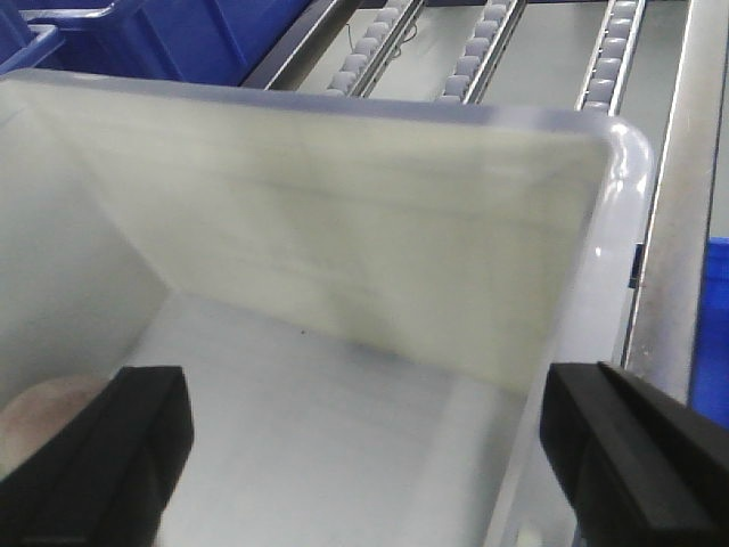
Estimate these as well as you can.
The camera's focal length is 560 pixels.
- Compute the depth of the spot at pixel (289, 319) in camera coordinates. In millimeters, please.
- 437mm.
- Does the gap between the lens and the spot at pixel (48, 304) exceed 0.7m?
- No.
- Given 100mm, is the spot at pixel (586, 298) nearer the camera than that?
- No.
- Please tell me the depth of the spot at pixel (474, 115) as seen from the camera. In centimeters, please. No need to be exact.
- 22cm.
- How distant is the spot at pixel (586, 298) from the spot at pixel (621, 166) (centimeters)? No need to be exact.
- 5cm.
